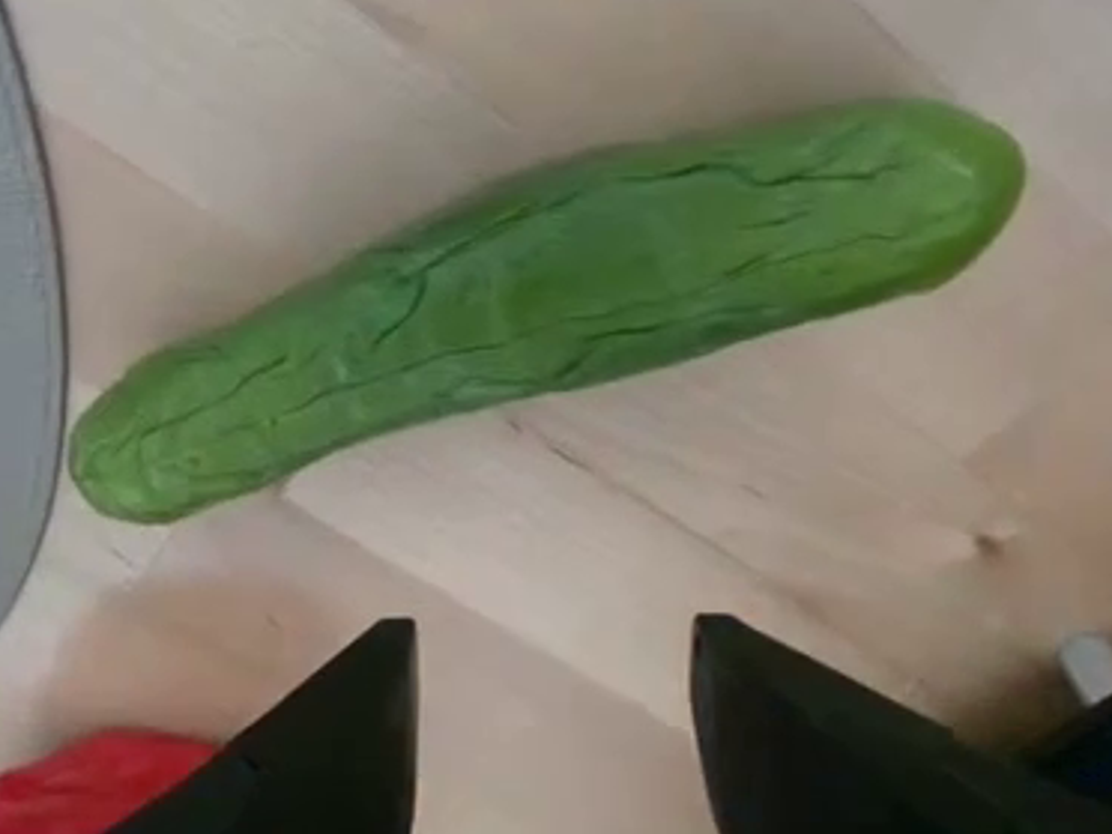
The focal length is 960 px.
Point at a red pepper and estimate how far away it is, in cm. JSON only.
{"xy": [88, 805], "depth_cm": 23.4}
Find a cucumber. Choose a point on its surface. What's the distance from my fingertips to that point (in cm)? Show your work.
Where the fingertips would meet: pixel (551, 660), depth ≈ 10.9 cm
Cucumber: pixel (548, 276), depth ≈ 14.7 cm
Forward = object depth - fingertip depth = 14.7 - 10.9 = 3.8 cm
Right of the fingertips ≈ 0.3 cm
Down from the fingertips ≈ -5.3 cm
Straight-line distance = sqrt(forward^2 + right^2 + down^2) = sqrt(3.8^2 + 0.3^2 + (-5.3)^2) = 6.5 cm
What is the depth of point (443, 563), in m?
0.224
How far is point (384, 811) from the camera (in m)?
0.081
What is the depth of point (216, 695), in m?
0.249
